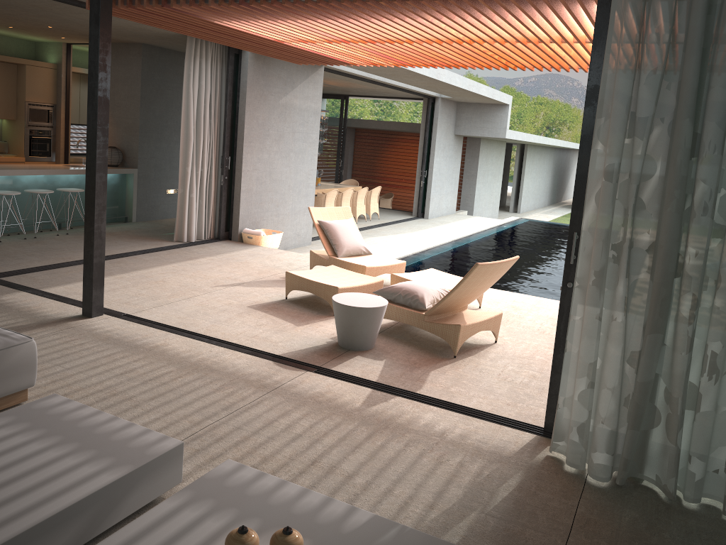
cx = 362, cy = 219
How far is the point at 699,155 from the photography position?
10.1ft

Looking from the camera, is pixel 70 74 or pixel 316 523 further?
pixel 70 74

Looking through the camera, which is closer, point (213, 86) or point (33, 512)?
point (33, 512)

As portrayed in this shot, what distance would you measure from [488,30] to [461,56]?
180 centimetres

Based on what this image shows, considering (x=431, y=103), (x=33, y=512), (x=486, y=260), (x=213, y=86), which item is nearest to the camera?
(x=33, y=512)

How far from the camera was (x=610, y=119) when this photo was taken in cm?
327

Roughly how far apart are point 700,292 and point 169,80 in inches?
380

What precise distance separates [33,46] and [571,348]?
11.3 metres

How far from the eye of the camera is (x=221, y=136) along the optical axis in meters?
9.52

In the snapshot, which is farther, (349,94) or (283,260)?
(349,94)

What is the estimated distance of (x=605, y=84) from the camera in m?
3.33

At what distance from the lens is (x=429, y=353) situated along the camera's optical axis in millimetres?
5248

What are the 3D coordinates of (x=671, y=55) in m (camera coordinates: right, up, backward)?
(1.57, 0.84, -3.20)

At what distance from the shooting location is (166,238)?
30.5 feet

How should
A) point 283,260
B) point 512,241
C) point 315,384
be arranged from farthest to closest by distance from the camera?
point 512,241 > point 283,260 > point 315,384

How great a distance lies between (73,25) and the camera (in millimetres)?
8812

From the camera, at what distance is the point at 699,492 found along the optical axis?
10.5 ft

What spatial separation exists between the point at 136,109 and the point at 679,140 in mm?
9140

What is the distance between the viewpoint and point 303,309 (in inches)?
247

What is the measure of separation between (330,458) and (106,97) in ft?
11.6

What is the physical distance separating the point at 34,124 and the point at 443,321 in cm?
883

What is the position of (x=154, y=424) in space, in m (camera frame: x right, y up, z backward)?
(-1.19, -1.17, -3.59)

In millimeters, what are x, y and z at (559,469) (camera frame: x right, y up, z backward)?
(1088, -1378, -3463)
